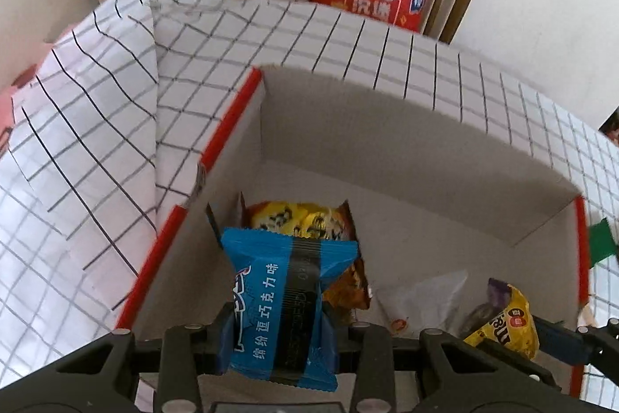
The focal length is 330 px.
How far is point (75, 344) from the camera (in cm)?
22.6
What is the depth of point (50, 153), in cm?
29.0
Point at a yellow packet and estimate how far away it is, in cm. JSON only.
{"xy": [512, 326], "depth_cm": 14.5}
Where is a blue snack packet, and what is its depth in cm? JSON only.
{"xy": [284, 274], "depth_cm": 13.0}
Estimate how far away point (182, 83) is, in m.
0.349
